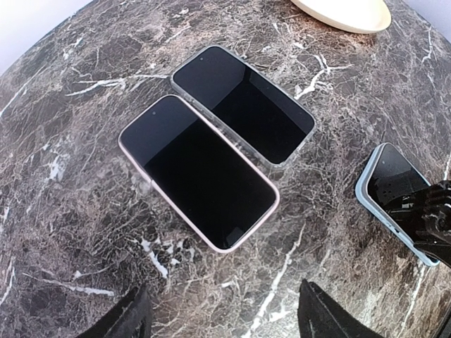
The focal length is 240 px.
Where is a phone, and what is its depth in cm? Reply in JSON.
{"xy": [218, 191], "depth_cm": 20.4}
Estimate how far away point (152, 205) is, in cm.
21.0
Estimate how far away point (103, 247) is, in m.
0.198
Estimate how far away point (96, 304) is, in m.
0.181
